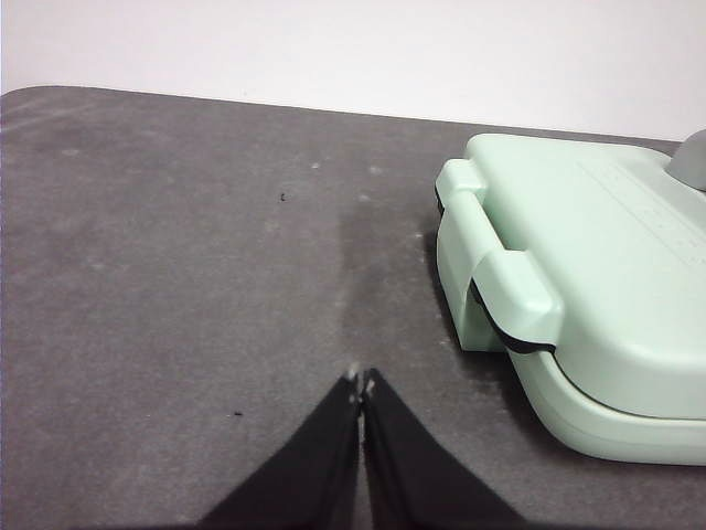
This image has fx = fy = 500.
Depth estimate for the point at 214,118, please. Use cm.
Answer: 60.8 cm
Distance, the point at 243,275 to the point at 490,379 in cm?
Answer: 17.7 cm
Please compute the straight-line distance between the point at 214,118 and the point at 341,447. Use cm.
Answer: 58.7 cm
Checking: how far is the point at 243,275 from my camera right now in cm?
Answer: 34.7 cm
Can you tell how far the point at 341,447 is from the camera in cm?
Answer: 8.8 cm
